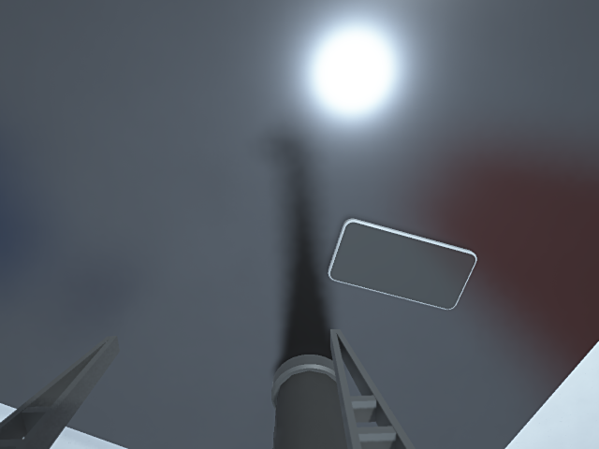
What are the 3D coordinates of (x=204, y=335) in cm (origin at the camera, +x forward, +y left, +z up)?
(41.3, 10.9, -12.7)

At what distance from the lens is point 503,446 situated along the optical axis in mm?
462

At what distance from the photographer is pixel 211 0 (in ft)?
1.024

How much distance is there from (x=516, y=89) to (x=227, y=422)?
0.488 m

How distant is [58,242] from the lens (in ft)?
1.246

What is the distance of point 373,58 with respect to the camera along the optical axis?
0.326m

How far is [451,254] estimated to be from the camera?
374mm

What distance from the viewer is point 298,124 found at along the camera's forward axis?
0.343 metres

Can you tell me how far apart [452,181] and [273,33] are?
22.0 centimetres

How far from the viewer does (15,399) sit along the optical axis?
0.441 metres

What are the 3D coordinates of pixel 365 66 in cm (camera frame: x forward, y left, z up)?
(32.8, -6.0, 14.4)

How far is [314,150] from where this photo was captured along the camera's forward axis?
0.350 m

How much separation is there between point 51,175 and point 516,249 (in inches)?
19.03

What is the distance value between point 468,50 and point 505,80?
4.6 cm

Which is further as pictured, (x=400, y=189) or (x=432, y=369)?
(x=432, y=369)

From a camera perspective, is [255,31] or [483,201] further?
[483,201]

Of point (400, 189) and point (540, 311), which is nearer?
point (400, 189)

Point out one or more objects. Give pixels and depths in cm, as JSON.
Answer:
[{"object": "phone", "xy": [401, 264], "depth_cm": 37.7}]
